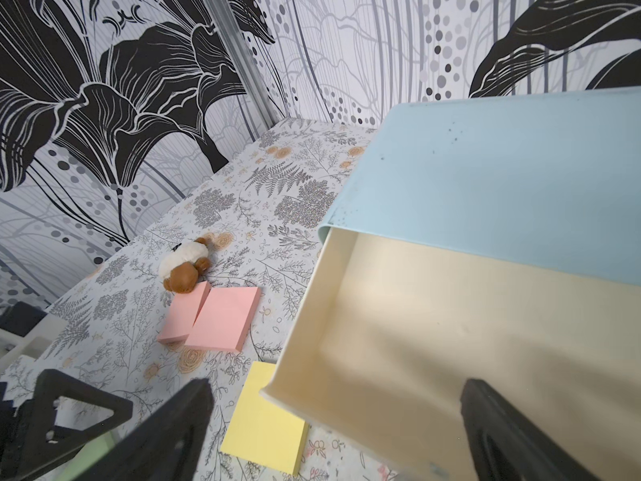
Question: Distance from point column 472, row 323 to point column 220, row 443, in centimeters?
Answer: 25.9 centimeters

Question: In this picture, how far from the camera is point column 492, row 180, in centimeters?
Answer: 13.5 centimeters

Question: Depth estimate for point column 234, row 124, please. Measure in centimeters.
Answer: 71.4 centimeters

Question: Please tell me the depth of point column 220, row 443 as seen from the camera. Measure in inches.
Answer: 10.5 inches

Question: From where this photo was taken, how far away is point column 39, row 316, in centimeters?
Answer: 28.3 centimeters

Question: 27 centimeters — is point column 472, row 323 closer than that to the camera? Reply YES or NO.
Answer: YES

